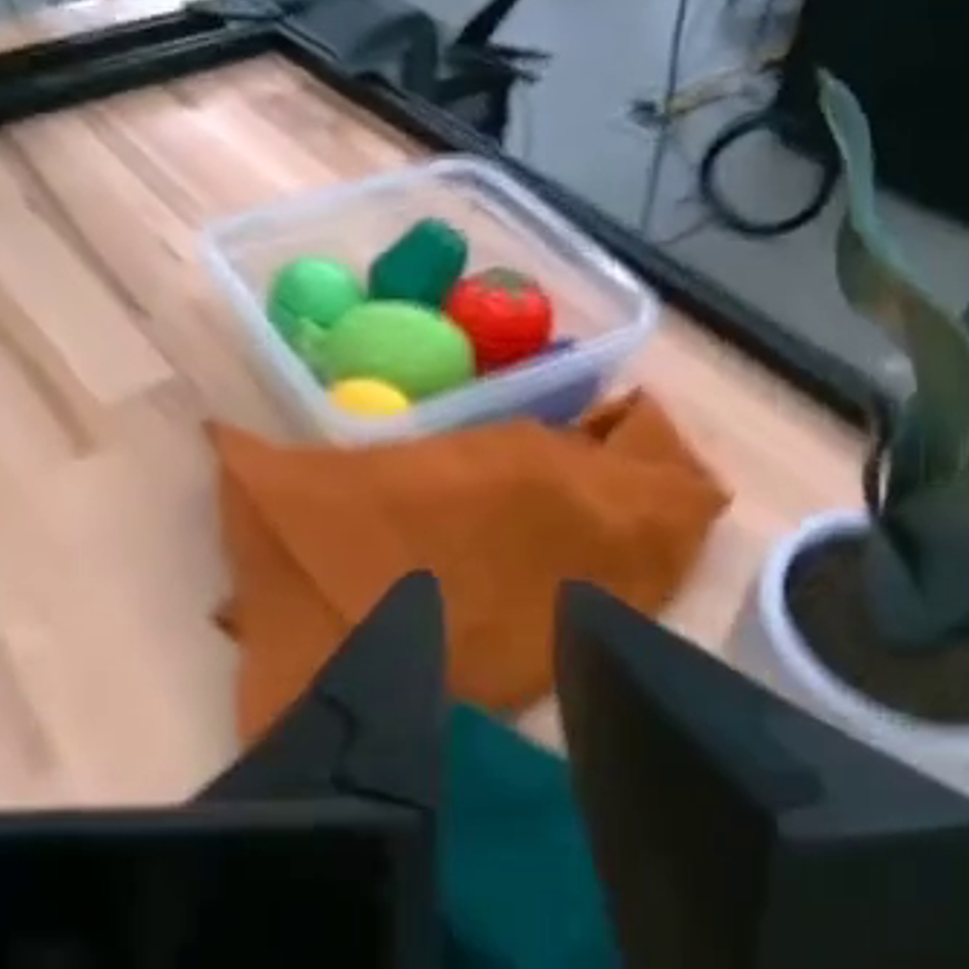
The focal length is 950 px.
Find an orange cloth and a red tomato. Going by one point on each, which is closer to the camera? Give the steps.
Orange cloth: at (517, 506), depth ≈ 35.3 cm
Red tomato: at (500, 308), depth ≈ 45.4 cm
Compare the depths: 35.3 < 45.4
Closer to the camera: orange cloth
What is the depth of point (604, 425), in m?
0.419
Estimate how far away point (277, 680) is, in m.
0.330
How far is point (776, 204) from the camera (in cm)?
228.3
